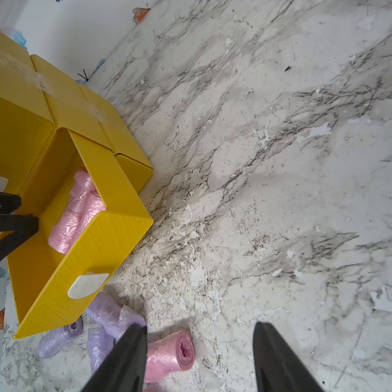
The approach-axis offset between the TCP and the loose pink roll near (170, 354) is 3.9 inches.
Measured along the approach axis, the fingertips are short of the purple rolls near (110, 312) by 6.6 inches.
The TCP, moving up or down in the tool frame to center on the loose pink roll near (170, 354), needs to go 6.4 inches down.
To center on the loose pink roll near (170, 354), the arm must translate left.
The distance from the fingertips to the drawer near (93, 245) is 6.2 inches.
